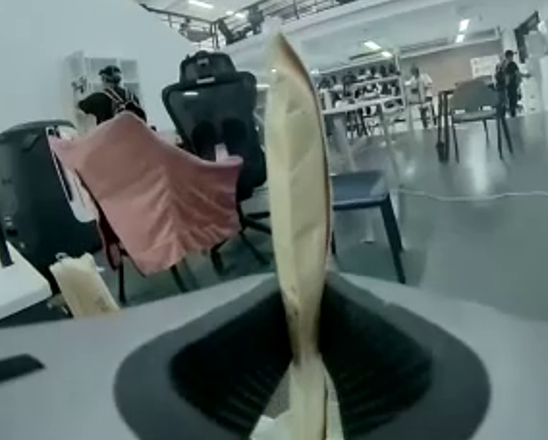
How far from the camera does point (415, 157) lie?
3.00m

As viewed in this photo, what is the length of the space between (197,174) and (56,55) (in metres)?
3.03

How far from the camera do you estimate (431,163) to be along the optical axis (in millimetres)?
2650

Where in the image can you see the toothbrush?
[292,224]

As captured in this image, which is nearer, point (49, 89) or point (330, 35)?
point (49, 89)

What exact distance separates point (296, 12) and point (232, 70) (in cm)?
555.7

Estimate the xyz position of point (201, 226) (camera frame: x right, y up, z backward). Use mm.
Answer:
(-304, -34, -1249)

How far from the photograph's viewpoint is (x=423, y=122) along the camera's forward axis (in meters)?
5.05

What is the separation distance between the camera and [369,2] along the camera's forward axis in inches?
165.78

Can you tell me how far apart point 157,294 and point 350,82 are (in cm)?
534.0

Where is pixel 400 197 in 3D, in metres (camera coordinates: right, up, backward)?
(0.931, 0.134, -2.043)

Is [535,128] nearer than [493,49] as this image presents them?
Yes

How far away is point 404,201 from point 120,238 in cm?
175.5

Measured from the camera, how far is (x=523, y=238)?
1128 mm

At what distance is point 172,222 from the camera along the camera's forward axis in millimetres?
1113

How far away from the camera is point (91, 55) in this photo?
114.41 inches

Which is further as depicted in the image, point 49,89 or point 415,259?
point 49,89

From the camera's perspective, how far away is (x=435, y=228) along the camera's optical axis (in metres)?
1.50
